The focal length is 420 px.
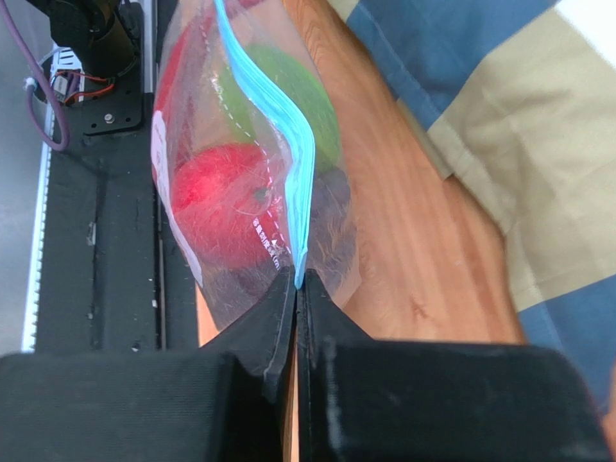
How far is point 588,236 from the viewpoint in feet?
0.989

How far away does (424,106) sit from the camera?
1.343ft

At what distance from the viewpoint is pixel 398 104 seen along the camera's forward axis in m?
0.459

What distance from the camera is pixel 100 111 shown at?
0.471m

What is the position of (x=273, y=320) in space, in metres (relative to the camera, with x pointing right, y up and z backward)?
(-0.008, -0.021, -0.096)

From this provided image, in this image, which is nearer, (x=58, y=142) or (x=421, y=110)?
(x=421, y=110)

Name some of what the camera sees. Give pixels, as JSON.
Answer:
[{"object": "red apple", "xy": [219, 201]}]

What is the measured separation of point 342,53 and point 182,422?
0.520m

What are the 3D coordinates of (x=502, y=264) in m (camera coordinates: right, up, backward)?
(0.183, -0.032, -0.393)

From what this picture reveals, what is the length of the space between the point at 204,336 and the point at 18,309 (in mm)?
189

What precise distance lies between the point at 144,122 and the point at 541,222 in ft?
1.364

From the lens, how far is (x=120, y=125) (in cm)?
46.2

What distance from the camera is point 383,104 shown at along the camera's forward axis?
46.6 centimetres

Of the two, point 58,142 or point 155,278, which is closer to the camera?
point 155,278

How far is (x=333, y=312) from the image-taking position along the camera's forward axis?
0.331 ft

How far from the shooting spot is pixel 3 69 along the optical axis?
0.508 meters

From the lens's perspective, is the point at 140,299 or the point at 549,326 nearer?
the point at 549,326

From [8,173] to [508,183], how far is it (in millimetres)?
518
